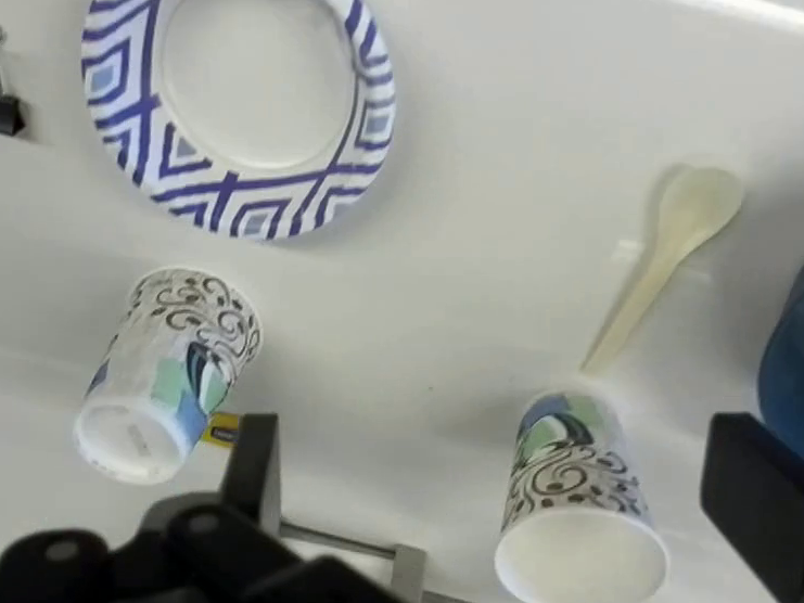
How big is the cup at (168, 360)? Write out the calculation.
True span ≈ 12.9 cm
Opposite edges: (97, 468), (223, 279)
Span in the image = √((223 - 97)² + (468 - 279)²) = 227 px
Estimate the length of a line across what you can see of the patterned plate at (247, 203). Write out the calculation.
True span ≈ 14.8 cm
Opposite edges: (86, 92), (394, 92)
Span in the image = 394 - 86 = 308 px
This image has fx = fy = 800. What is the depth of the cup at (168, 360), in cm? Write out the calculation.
Distance = focal length · true span / span in the image = 800 · 12.9 / 227 = 45.5 cm
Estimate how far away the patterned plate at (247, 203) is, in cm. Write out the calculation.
Distance = focal length · true span / span in the image = 800 · 14.8 / 308 = 38.4 cm
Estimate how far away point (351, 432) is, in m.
0.54
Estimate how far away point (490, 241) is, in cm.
43.1
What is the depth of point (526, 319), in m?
0.46
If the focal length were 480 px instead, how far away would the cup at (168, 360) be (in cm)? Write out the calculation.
Distance = focal length · true span / span in the image = 480 · 12.9 / 227 = 27.3 cm
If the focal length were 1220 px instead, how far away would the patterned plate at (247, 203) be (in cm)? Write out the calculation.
Distance = focal length · true span / span in the image = 1220 · 14.8 / 308 = 58.6 cm
